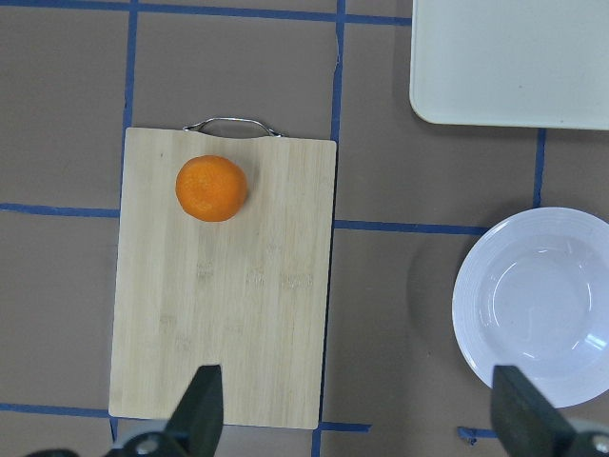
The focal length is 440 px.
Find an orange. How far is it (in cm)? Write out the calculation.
Pixel: (211, 188)
Opposite edges: (175, 188), (247, 188)
Span in pixels = 247 - 175 = 72 px
Physical span ≈ 7.4 cm
Depth = focal length × physical span / span in pixels = 440 × 7.4 / 72 = 45.2 cm
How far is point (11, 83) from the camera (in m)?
0.521
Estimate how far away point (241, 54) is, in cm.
51.9
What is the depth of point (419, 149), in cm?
52.0
